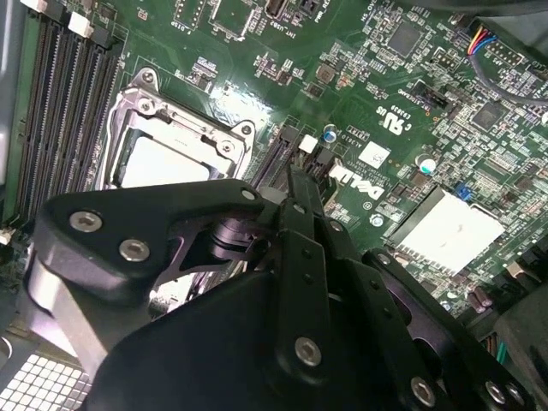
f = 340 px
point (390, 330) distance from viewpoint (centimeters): 8.1
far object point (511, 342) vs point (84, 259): point (511, 342)
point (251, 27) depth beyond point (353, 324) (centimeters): 6.8
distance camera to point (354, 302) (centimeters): 9.3
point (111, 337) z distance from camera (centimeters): 6.4
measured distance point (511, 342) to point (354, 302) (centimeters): 15.8
